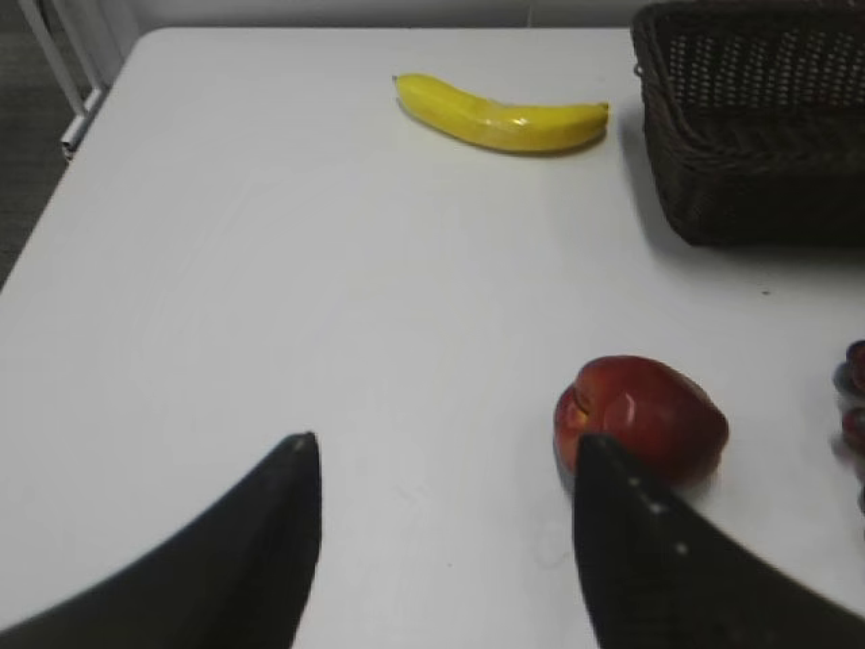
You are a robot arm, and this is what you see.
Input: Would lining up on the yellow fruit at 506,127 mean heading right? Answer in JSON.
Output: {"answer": true}
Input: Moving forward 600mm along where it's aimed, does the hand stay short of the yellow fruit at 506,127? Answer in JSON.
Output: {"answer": false}
